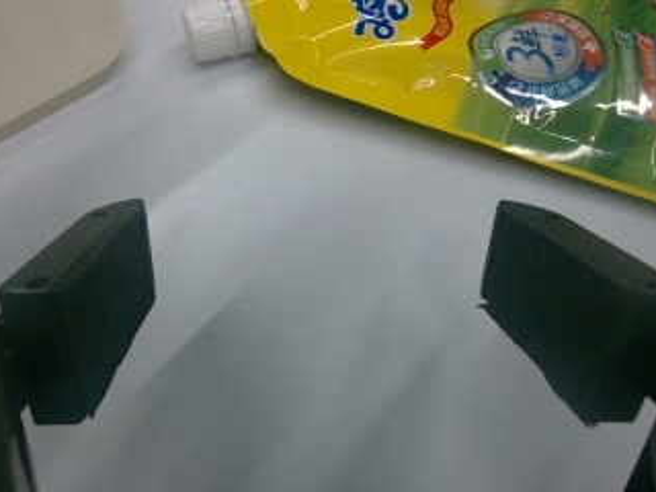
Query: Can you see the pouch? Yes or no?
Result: yes
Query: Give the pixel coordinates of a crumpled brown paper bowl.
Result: I don't see any crumpled brown paper bowl in this image.
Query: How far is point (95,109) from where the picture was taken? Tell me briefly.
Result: It's 14.8cm away.
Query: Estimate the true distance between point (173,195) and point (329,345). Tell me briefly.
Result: Looks like 6.5cm.
